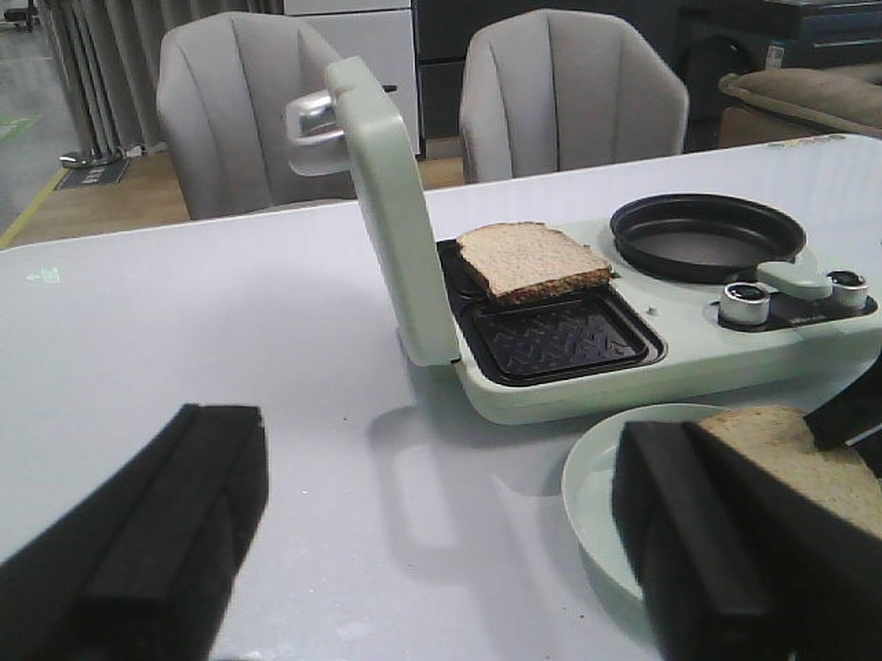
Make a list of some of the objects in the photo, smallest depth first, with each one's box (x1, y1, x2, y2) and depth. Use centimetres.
light green plate: [562, 403, 725, 600], 45.0 cm
light green breakfast machine: [285, 58, 882, 424], 49.2 cm
black frying pan: [611, 194, 805, 284], 65.1 cm
beige chair: [460, 10, 688, 182], 143.2 cm
beige chair: [157, 12, 354, 219], 162.1 cm
beige chair: [719, 62, 882, 147], 168.8 cm

